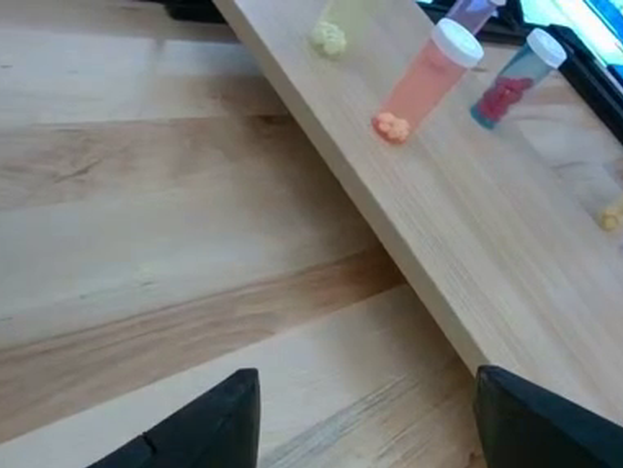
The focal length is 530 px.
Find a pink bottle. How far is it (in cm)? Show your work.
Location: (450, 54)
Edges: (377, 130), (467, 31)
Span in the image = √((467 − 377)² + (130 − 31)²) = 134 px
Physical span ≈ 6.5 cm
Distance from the camera = focal length × physical span ÷ span in the image = 530 × 6.5 ÷ 134 = 25.7 cm
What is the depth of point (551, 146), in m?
0.525
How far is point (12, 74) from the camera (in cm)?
24.5
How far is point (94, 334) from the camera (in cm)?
20.3
